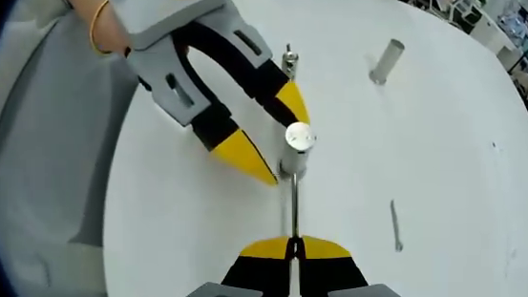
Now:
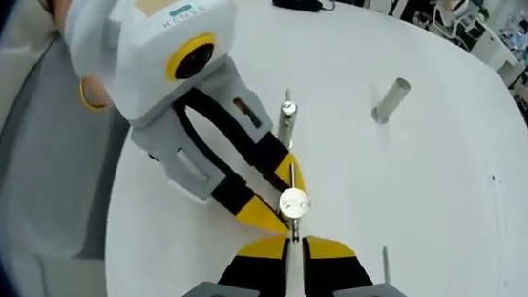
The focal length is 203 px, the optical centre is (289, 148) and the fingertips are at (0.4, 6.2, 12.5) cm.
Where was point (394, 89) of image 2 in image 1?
[389, 49]
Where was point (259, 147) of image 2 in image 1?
[259, 72]
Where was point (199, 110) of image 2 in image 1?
[199, 47]
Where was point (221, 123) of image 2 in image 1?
[221, 53]
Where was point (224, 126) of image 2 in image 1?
[223, 55]
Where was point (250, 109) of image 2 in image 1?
[251, 40]
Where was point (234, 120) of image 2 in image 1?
[234, 47]
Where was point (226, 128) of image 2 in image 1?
[225, 57]
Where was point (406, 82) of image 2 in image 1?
[400, 43]
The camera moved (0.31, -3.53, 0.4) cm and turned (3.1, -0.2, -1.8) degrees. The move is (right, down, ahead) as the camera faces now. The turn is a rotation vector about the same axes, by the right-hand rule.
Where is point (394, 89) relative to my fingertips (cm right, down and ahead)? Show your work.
Match in image 1: (389, 49)
Lens distortion: too large to triangulate
Depth ≈ 19.7 cm
Right of the camera ≈ 11.6 cm
Down from the camera ≈ -6.5 cm
Offset = (right, down, depth) − fingertips = (11.6, -6.5, 19.7) − (0.4, 6.2, 12.5) = (11.2, -12.7, 7.2) cm
If I closed now, would that point be between the fingertips? no
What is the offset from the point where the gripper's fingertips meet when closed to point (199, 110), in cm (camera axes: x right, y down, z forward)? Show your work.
Match in image 1: (199, 47)
Lens distortion: too large to triangulate
Depth ≈ 13.2 cm
Right of the camera ≈ -6.4 cm
Down from the camera ≈ -2.7 cm
Offset = (right, down, depth) − fingertips = (-6.4, -2.7, 13.2) − (0.4, 6.2, 12.5) = (-6.8, -8.9, 0.7) cm
If I closed now, would that point be between the fingertips? no
